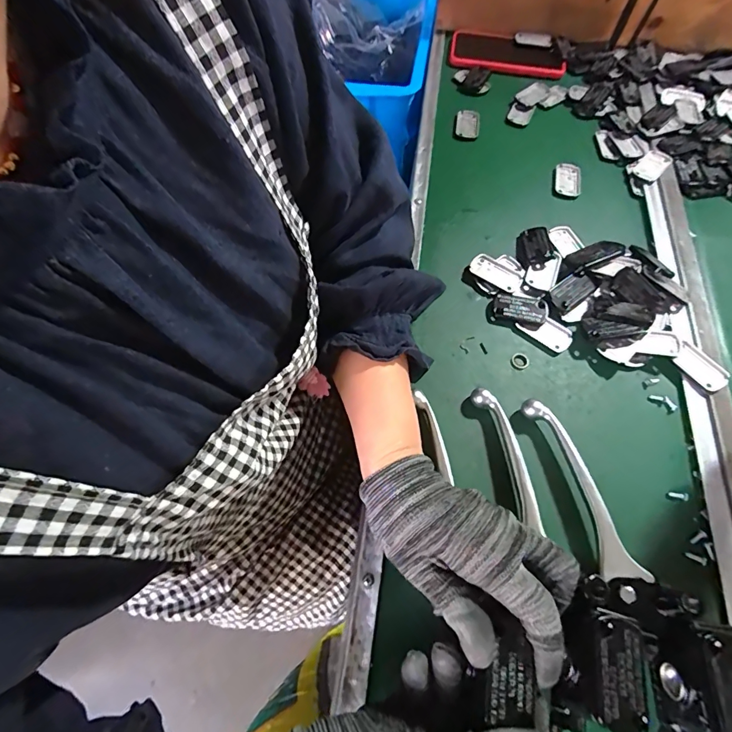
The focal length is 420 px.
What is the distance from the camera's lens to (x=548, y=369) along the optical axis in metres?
0.390

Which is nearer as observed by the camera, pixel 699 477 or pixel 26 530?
pixel 26 530

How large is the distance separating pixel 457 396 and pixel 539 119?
1.390ft

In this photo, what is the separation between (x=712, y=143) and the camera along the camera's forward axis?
0.514m

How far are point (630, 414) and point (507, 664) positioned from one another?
0.247m

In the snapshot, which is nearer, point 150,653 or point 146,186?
point 146,186

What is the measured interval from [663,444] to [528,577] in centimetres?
21.7

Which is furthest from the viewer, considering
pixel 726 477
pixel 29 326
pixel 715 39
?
pixel 715 39

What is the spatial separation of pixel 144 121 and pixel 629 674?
1.157ft

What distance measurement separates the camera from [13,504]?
0.150 metres

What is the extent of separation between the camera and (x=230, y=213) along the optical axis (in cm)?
21.0

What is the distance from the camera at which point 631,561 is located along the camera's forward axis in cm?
29.7

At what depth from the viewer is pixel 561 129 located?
0.550m

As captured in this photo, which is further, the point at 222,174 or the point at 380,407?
the point at 380,407

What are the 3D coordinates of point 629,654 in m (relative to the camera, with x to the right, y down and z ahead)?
(0.143, 0.156, 0.228)

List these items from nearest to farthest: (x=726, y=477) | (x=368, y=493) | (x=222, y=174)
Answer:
(x=222, y=174) → (x=368, y=493) → (x=726, y=477)

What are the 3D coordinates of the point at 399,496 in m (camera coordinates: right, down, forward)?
(0.021, 0.082, 0.266)

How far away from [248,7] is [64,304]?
153 millimetres

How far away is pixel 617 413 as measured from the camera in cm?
37.3

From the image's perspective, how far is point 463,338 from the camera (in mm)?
401

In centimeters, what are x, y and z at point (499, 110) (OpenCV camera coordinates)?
(17.8, -34.0, 56.2)

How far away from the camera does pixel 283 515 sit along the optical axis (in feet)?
1.335

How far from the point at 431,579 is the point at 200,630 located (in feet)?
2.635
